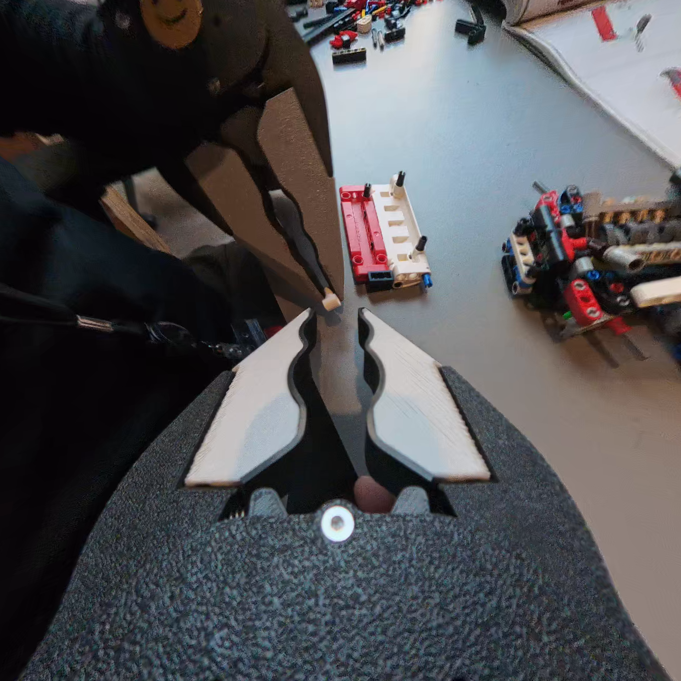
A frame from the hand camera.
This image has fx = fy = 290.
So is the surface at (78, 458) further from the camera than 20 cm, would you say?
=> No
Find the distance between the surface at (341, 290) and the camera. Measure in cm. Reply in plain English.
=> Measured from the camera, the surface at (341, 290) is 16.4 cm away.
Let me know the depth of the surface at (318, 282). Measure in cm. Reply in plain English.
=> Seen from the camera, the surface at (318, 282) lies at a depth of 16.0 cm.
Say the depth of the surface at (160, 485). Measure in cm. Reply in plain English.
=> The surface at (160, 485) lies at roughly 6.1 cm from the camera.
